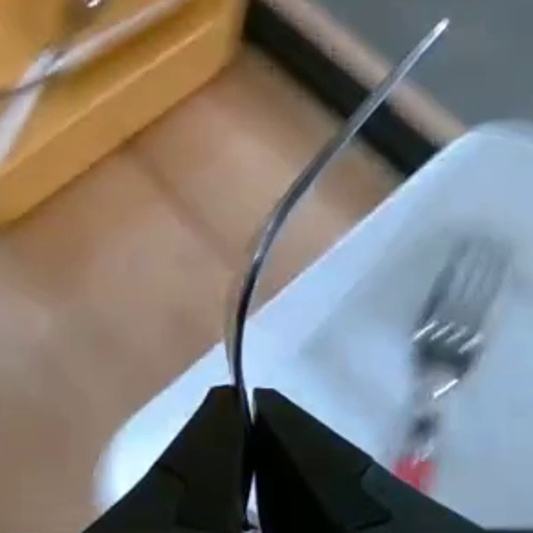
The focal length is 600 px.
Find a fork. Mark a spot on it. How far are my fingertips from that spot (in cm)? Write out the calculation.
Where the fingertips would meet: pixel (252, 411), depth ≈ 10.9 cm
Fork: pixel (467, 282), depth ≈ 24.6 cm
Ahead = object depth - fingertip depth = 24.6 - 10.9 = 13.7 cm
Right of the fingertips ≈ 10.3 cm
Down from the fingertips ≈ -3.0 cm
Straight-line distance = sqrt(ahead^2 + right^2 + down^2) = sqrt(13.7^2 + 10.3^2 + (-3.0)^2) = 17.4 cm
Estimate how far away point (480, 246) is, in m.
0.244
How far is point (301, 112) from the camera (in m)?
0.309
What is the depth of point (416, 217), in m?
0.233
